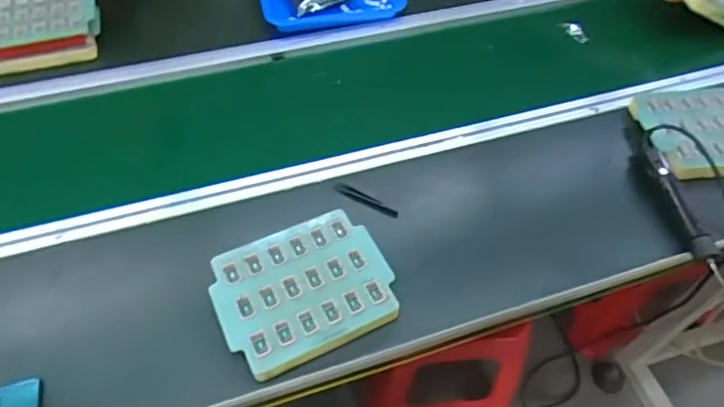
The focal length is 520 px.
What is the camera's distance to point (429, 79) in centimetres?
121.6

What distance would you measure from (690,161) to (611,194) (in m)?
0.222

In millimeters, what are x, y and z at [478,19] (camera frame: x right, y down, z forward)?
(251, -399, 1117)

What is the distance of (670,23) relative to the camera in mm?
1275

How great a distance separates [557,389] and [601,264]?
0.433 meters

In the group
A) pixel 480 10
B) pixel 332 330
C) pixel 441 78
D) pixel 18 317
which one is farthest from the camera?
pixel 441 78

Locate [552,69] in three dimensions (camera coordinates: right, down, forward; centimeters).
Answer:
(45.8, -32.4, 124.6)

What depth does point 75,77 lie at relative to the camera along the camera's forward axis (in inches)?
38.59

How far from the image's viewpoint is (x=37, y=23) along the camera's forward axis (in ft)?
3.146

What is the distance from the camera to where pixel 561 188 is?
1014 millimetres

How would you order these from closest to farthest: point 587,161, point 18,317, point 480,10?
1. point 18,317
2. point 587,161
3. point 480,10

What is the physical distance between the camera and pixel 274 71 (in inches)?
41.85

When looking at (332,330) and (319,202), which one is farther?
(319,202)

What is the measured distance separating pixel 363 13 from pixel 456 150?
0.393 metres

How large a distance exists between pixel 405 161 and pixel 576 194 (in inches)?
15.45

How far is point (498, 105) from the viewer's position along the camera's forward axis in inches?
53.11

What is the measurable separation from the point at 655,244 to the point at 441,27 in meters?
0.632

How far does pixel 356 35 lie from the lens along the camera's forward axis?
1059 mm

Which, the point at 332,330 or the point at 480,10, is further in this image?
the point at 480,10

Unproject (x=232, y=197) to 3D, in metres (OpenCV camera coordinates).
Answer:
(-0.200, -0.009, 0.804)

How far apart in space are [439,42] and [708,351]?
3.410ft

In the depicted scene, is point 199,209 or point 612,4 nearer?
point 199,209

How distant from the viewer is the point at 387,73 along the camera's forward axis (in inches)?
46.32
